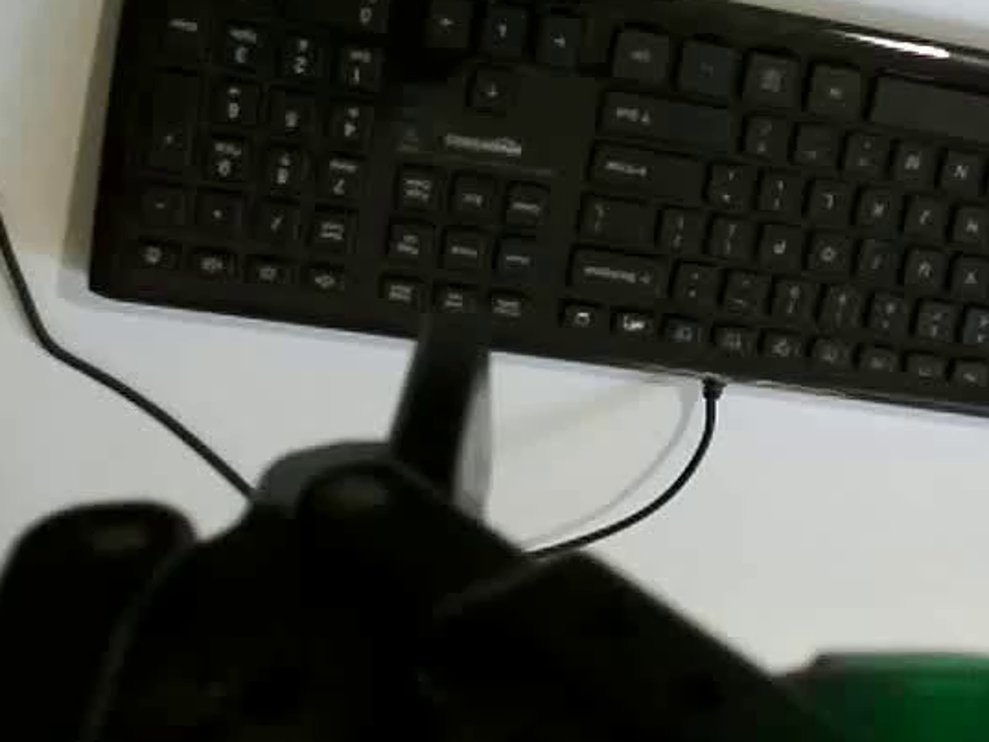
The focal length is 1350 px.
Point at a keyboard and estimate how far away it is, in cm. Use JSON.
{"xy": [722, 188], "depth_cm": 48.2}
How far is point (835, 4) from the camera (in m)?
0.487
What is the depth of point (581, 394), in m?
0.519
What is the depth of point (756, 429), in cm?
53.4
